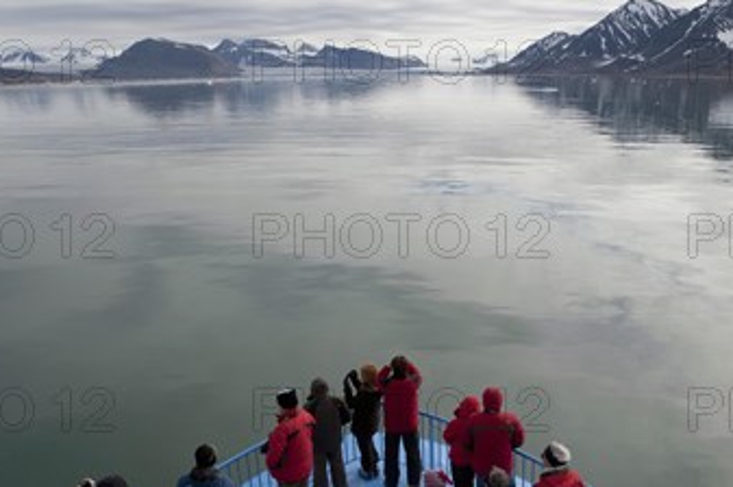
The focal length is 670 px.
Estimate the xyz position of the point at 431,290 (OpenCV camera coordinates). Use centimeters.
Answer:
(264, 189, 2649)

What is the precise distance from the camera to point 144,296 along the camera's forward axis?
88.4 ft

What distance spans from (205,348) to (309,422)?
1370cm

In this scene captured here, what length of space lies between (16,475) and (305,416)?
9.88 metres

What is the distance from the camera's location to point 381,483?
1102 cm

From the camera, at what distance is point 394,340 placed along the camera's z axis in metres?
21.9

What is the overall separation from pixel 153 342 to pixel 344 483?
13678 mm

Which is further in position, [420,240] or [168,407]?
[420,240]

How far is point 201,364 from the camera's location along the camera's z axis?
20861 millimetres

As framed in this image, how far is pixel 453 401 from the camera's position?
59.1ft

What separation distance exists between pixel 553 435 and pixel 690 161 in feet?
168

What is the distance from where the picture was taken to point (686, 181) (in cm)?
4817

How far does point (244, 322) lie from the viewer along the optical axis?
23906 mm

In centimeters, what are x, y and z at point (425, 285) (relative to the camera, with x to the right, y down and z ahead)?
(243, 175, 2706)

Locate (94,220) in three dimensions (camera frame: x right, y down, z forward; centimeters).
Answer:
(-1464, -110, 3961)

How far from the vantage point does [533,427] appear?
16.3 metres

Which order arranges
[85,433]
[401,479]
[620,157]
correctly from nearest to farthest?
[401,479], [85,433], [620,157]

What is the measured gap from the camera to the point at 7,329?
79.9 feet

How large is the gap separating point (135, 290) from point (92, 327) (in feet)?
12.1

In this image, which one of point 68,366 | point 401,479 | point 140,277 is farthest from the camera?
point 140,277

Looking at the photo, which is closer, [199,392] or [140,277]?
[199,392]

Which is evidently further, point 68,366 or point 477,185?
point 477,185

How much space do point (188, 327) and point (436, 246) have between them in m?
13.1
